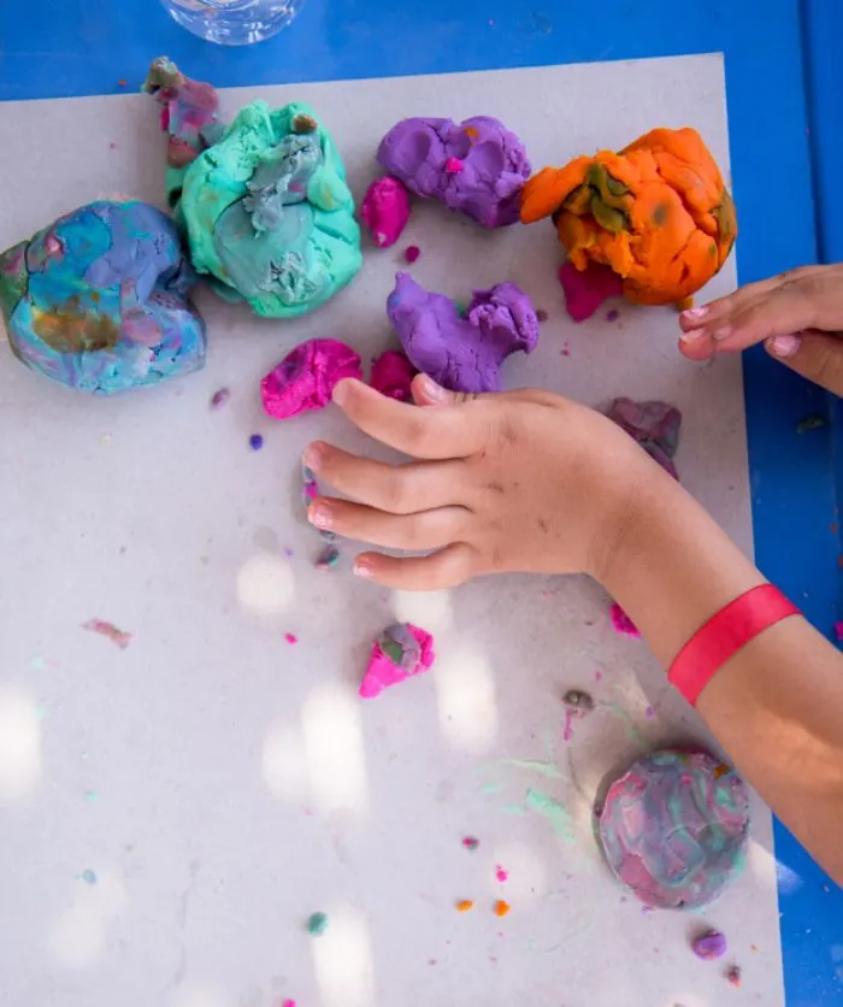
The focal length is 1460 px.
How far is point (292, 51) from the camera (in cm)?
54.5
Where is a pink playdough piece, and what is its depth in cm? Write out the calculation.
Position in the image: (307, 377)
Edges: (264, 406), (352, 349)
Span in pixels = sqrt((352 - 264)^2 + (406 - 349)^2) = 105 px
Actual span: about 3.7 cm
Depth = focal length * actual span / span in pixels = 1460 * 3.7 / 105 = 51.4 cm
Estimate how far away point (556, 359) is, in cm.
52.8
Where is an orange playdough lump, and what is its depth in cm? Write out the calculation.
Position in the image: (642, 212)
Edges: (522, 190), (736, 234)
Span in pixels = sqrt((736 - 522)^2 + (234 - 190)^2) = 218 px
Actual span: about 7.4 cm
Depth = focal length * actual span / span in pixels = 1460 * 7.4 / 218 = 49.6 cm
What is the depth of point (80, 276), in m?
0.501
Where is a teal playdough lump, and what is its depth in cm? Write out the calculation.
Position in the image: (272, 212)
Edges: (251, 106), (294, 316)
Span in pixels = sqrt((294 - 251)^2 + (316 - 106)^2) = 214 px
Actual span: about 7.4 cm
Depth = focal length * actual span / span in pixels = 1460 * 7.4 / 214 = 50.5 cm
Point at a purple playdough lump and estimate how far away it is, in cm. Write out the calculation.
Position in the image: (460, 165)
Edges: (383, 137), (520, 187)
Span in pixels = sqrt((520 - 383)^2 + (187 - 137)^2) = 146 px
Actual span: about 5.1 cm
Depth = focal length * actual span / span in pixels = 1460 * 5.1 / 146 = 51.0 cm
